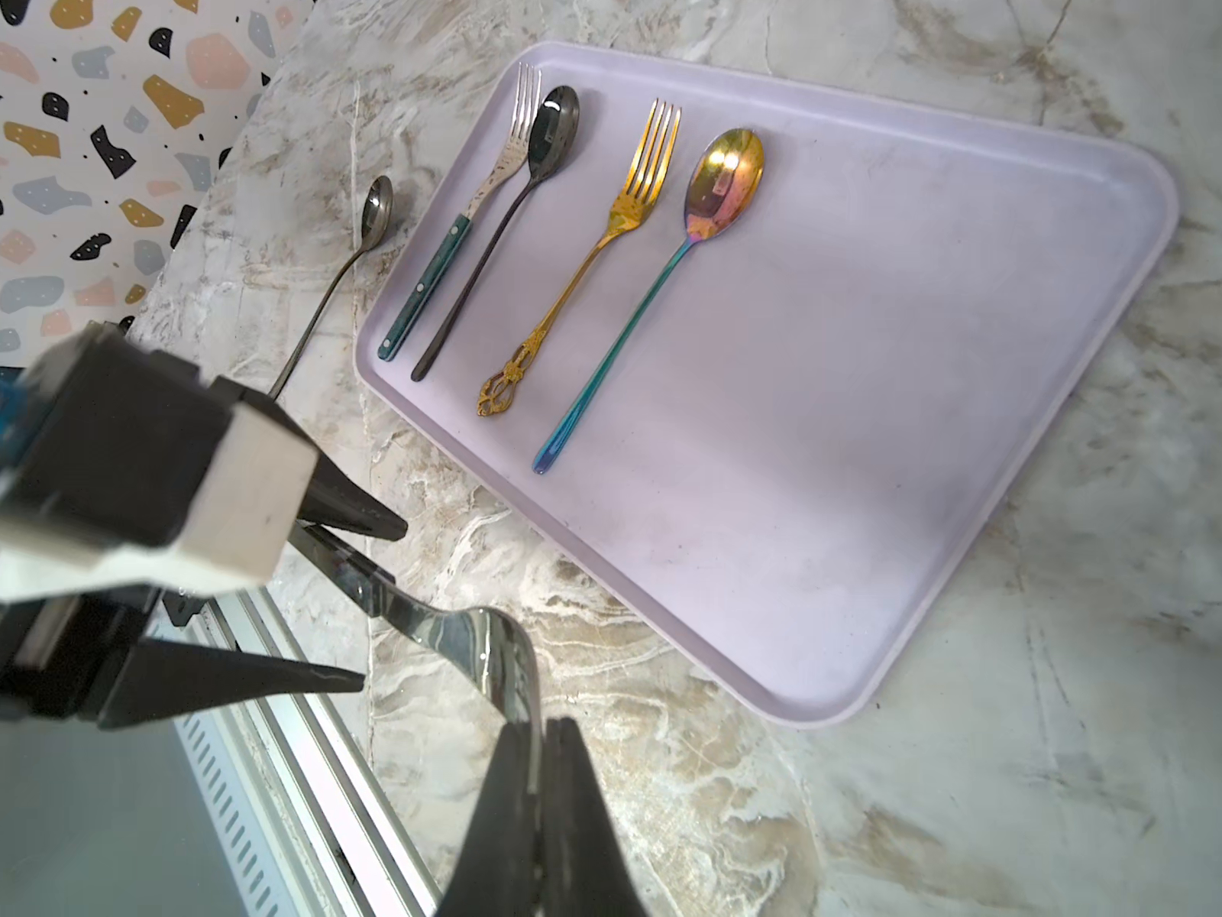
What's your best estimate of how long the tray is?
0.393 m

